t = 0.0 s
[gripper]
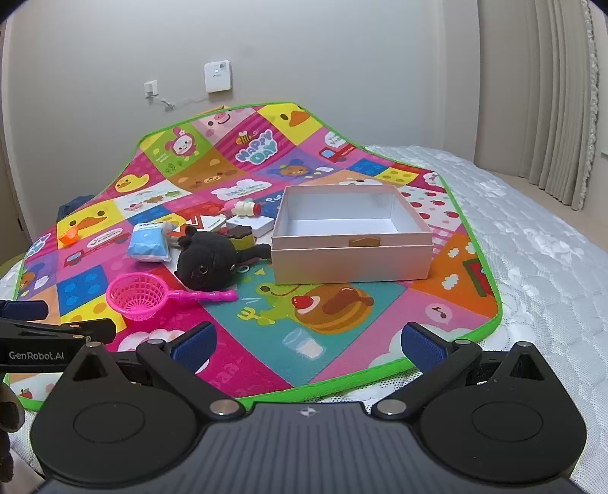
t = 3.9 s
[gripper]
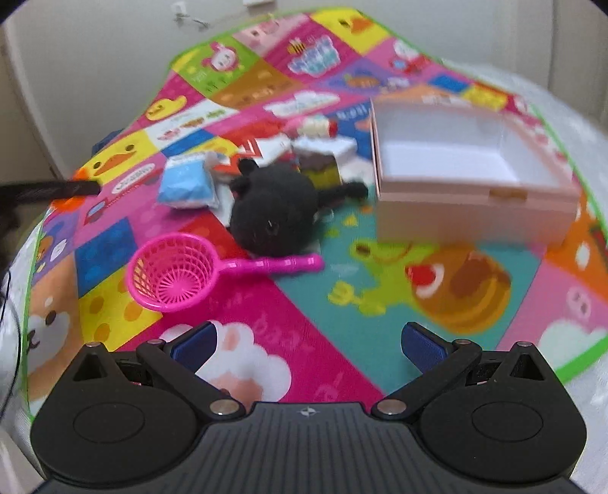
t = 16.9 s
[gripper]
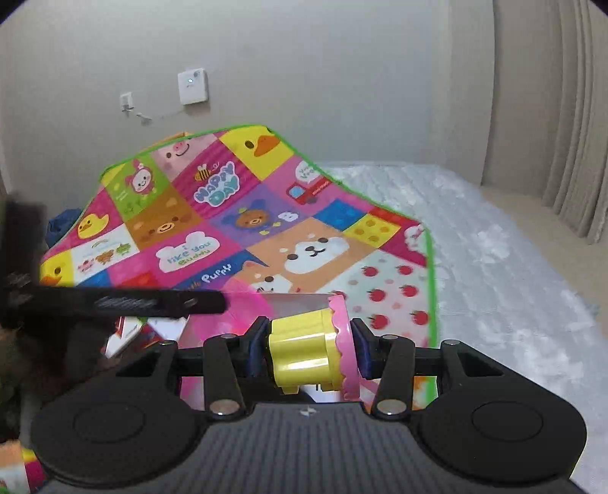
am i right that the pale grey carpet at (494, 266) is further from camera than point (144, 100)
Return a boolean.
false
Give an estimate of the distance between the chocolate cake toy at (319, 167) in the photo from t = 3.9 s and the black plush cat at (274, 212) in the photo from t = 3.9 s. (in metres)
0.087
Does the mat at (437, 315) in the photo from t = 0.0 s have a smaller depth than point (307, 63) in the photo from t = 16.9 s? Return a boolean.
true
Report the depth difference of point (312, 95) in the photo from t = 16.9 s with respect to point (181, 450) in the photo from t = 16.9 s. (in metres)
1.037
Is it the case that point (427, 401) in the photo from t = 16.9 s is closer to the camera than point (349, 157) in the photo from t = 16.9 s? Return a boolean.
true
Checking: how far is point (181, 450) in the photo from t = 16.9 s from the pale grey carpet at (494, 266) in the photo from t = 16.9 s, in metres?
0.626
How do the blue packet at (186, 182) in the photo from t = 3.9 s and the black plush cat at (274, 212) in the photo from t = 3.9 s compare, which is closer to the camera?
black plush cat
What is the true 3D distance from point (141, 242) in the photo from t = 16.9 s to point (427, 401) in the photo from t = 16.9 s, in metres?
0.706
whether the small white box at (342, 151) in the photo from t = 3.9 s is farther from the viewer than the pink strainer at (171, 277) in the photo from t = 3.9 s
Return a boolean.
true
